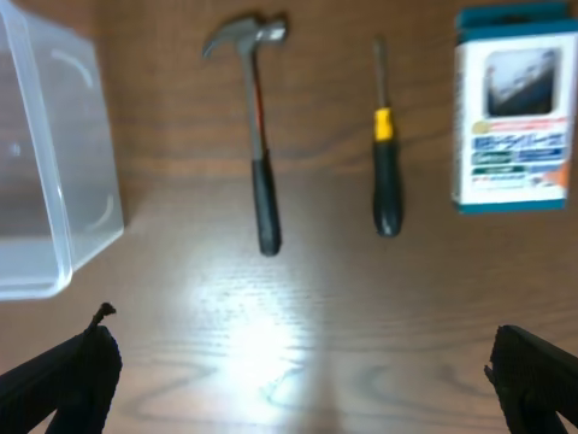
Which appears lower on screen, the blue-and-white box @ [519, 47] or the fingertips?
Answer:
The fingertips.
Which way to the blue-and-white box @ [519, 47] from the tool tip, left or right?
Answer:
Right.
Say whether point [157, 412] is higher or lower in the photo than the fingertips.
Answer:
Lower.
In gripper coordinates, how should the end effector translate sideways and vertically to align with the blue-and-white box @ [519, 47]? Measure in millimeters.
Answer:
Right 148 mm, up 65 mm.
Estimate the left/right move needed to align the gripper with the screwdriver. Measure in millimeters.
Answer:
Right 67 mm.
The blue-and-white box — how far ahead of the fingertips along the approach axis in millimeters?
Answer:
218 mm.
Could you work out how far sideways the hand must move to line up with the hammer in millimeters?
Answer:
Left 43 mm.
